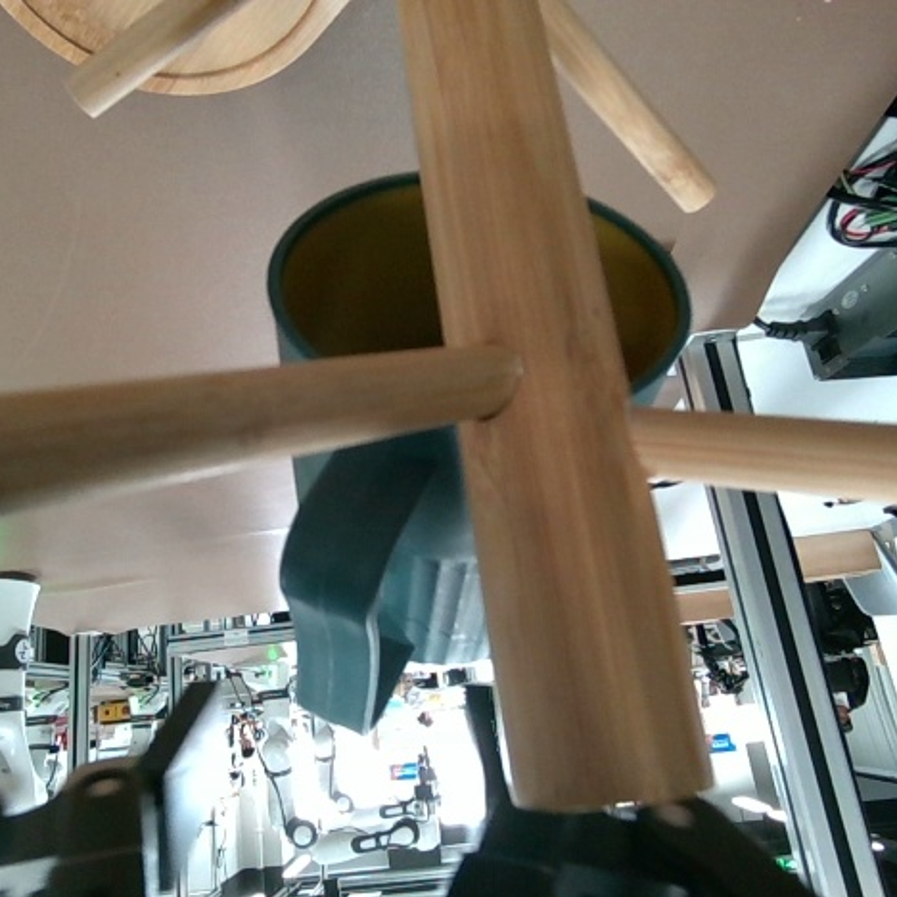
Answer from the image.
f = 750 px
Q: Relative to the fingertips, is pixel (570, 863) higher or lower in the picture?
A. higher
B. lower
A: B.
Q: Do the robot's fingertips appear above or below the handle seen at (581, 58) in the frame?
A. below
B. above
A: A.
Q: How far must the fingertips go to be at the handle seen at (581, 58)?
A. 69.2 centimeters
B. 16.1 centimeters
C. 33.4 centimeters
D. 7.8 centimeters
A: B.
